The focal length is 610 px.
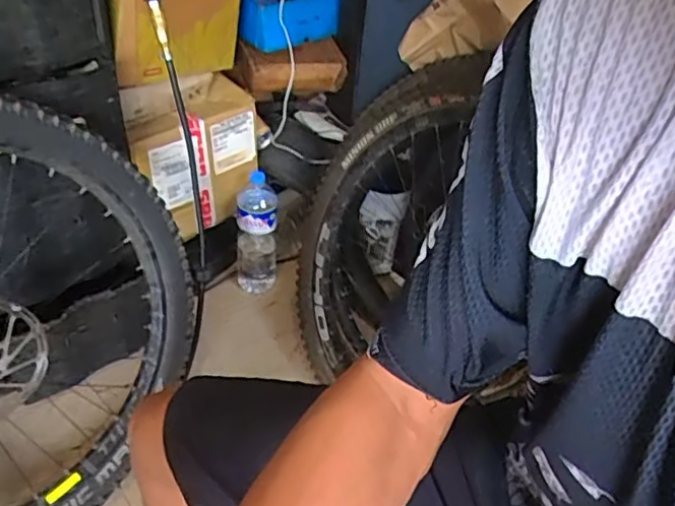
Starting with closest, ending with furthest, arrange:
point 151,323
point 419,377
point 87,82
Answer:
point 419,377 < point 87,82 < point 151,323

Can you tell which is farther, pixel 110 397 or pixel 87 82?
pixel 110 397

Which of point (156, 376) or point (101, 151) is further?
point (156, 376)

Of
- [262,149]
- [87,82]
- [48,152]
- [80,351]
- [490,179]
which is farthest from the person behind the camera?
[262,149]

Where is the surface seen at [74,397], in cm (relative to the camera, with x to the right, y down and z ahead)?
(-46.9, 25.9, 109.4)

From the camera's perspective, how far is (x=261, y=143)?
4.325ft

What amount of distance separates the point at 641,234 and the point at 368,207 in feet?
3.734

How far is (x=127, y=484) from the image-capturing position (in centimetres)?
103.0

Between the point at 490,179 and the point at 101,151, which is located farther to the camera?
the point at 101,151

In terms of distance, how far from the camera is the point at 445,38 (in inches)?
45.55

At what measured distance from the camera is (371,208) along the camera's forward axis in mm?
1381

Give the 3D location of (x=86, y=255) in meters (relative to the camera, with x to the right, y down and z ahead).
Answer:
(-0.456, 0.005, 1.114)

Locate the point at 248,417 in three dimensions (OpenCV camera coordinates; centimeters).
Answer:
(-8.4, 15.5, 57.8)

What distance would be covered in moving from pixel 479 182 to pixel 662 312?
4.11 inches

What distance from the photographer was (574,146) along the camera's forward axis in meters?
0.259

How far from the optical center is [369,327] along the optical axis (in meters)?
1.336

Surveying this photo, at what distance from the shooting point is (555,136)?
26.6 cm

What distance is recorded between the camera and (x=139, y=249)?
998 millimetres

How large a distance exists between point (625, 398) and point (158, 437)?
44.5 cm

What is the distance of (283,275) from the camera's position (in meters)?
1.470

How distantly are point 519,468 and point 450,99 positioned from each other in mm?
700

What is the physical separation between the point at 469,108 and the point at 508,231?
78.3 centimetres

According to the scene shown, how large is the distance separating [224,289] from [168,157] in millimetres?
378
